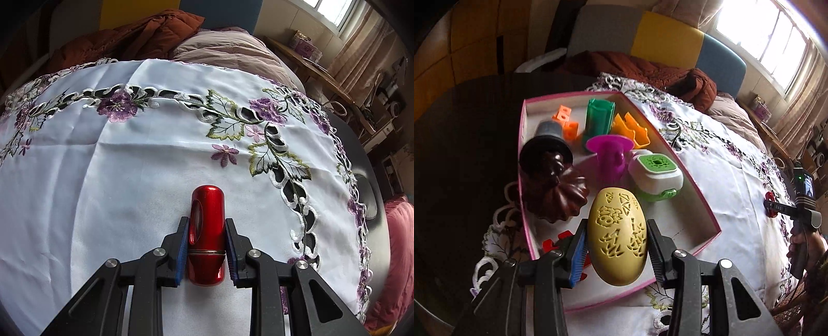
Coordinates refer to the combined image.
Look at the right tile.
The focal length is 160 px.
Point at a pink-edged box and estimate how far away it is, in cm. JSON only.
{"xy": [574, 100], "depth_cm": 25.6}
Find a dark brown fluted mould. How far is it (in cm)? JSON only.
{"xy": [559, 199], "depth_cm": 12.7}
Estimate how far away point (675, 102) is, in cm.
40.1
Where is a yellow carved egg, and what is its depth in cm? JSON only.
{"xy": [618, 248], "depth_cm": 8.6}
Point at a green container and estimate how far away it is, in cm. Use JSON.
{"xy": [599, 116], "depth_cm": 19.0}
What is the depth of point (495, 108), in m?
0.236
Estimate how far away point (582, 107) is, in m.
0.270
